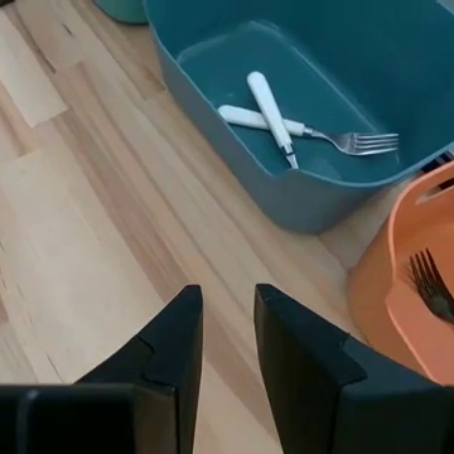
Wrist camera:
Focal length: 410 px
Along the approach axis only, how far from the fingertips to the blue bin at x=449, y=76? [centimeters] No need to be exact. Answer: It's 25 centimeters.
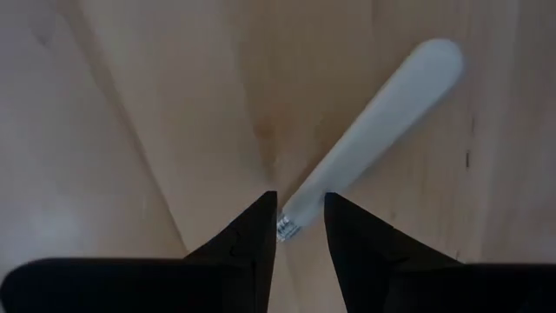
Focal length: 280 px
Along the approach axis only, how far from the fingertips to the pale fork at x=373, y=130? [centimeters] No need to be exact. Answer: It's 1 centimeter.
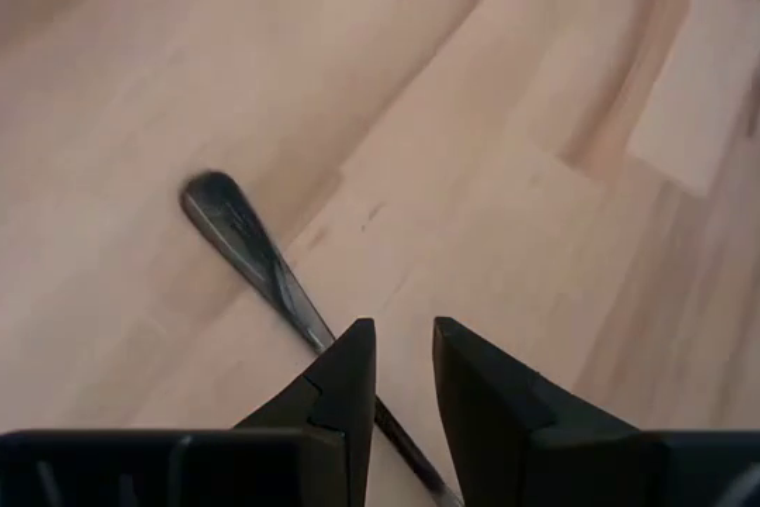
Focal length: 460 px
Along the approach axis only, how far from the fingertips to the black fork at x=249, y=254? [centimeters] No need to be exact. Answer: It's 5 centimeters.
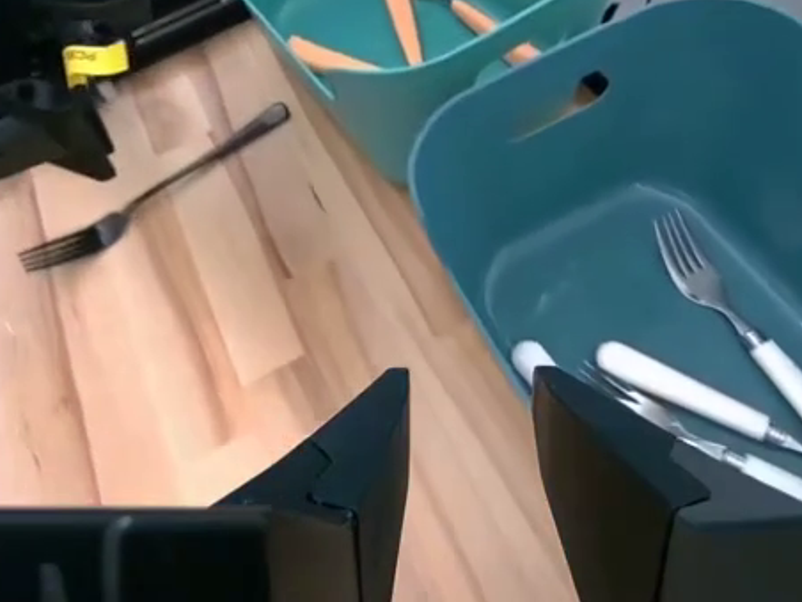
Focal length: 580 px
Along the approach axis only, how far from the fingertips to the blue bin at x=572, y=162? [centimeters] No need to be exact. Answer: It's 22 centimeters.
